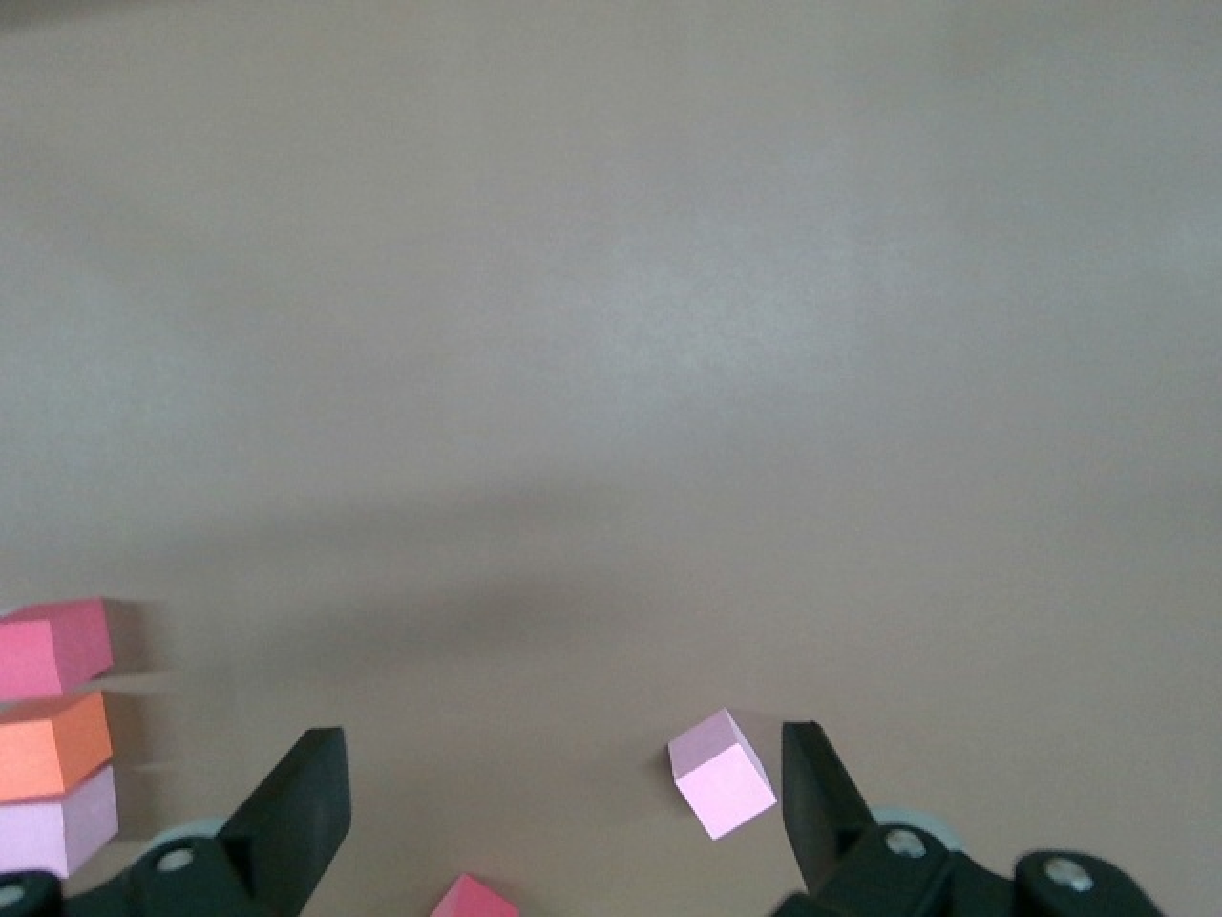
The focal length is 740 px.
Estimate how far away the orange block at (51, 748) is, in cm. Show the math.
Actual span ≈ 7.3 cm
Endpoints: (44, 700), (59, 793)
Span in pixels = √((59 - 44)² + (793 - 700)²) = 94 px
Distance = focal length · actual span / span in pixels = 740 · 7.3 / 94 = 57.5 cm
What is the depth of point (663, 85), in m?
0.587
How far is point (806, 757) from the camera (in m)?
0.134
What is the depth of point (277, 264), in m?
0.592
